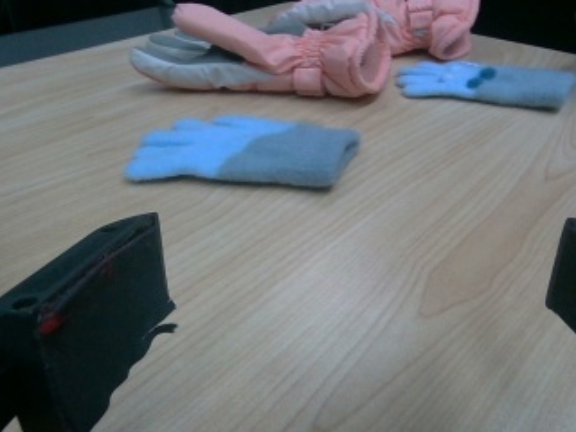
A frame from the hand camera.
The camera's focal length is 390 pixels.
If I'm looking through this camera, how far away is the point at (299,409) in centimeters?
12.5 centimeters
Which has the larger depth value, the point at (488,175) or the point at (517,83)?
The point at (517,83)
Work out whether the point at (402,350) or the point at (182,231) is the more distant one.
The point at (182,231)
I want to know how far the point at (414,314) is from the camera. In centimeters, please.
14.9 centimeters
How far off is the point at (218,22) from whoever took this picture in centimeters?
30.5 centimeters
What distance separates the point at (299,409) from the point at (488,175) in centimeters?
16.9 centimeters
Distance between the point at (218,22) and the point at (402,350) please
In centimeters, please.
27.5 centimeters
